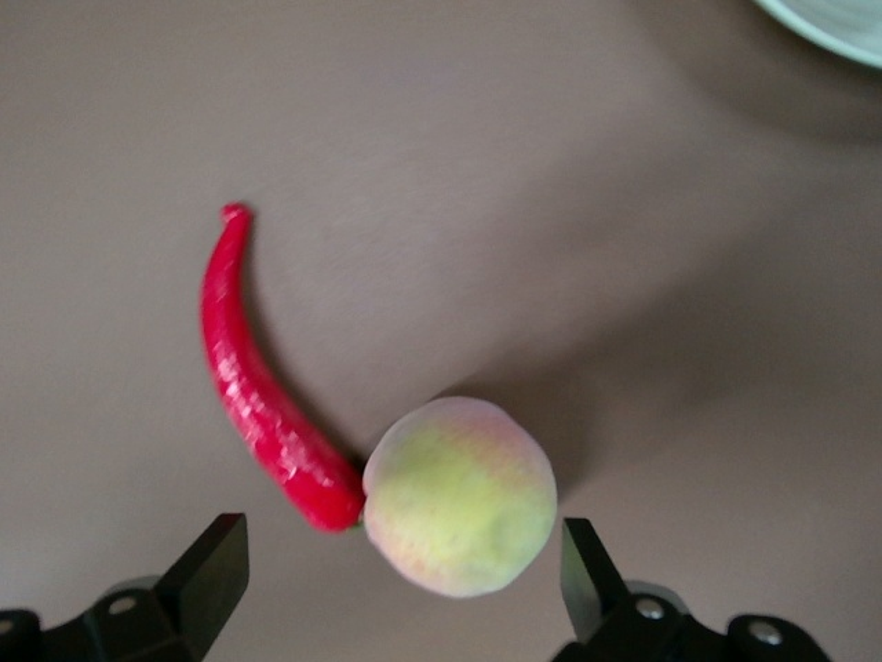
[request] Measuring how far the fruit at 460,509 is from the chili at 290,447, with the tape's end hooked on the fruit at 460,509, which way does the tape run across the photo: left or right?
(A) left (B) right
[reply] (A) left
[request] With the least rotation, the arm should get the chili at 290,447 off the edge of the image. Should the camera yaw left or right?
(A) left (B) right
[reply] (B) right
